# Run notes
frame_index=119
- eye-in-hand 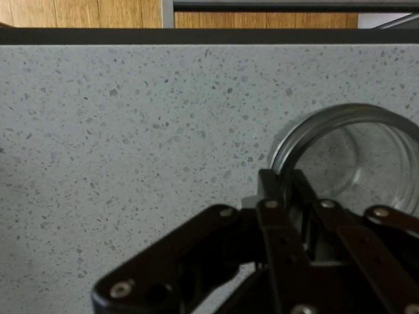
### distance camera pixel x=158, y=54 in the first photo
Its depth is about 0.214m.

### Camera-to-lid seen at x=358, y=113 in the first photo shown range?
0.165m, roughly.

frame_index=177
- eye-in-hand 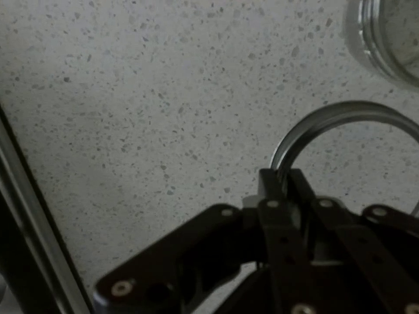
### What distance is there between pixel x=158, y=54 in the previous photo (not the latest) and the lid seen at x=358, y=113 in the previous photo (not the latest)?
I get 0.130m.

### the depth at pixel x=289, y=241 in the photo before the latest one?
Close to 0.096m.

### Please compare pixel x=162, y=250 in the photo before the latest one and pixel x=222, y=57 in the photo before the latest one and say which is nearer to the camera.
Pixel x=162, y=250 in the photo before the latest one is nearer.

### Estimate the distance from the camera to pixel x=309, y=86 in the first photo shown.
Maybe 0.220m.

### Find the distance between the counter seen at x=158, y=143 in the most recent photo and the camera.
About 0.237m from the camera.

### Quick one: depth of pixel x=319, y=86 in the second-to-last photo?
Roughly 0.220m from the viewpoint.

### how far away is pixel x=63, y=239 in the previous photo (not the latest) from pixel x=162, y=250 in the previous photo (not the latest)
That's roughly 0.174m.

